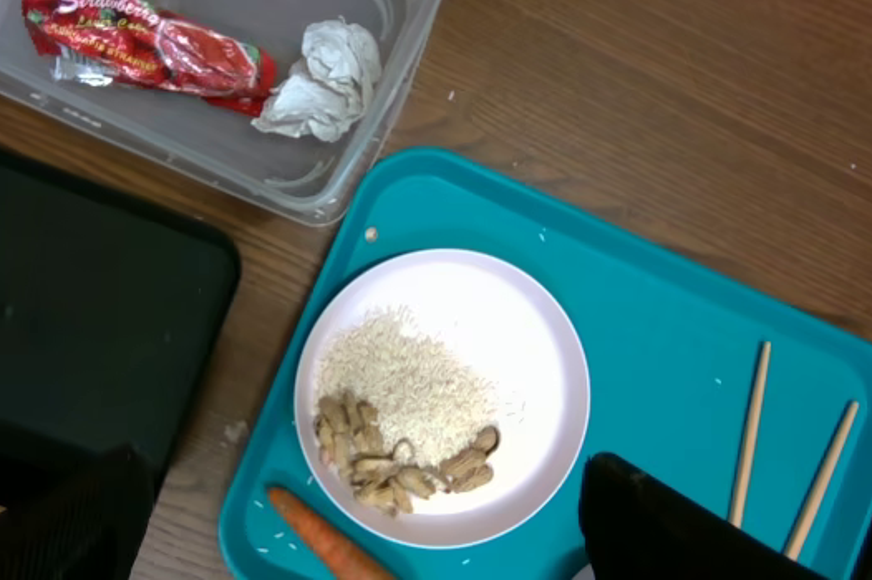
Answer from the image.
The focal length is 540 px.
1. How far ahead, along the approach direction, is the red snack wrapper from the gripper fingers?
26.4 centimeters
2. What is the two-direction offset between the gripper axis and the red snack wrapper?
14.3 centimeters to the left, 6.2 centimeters up
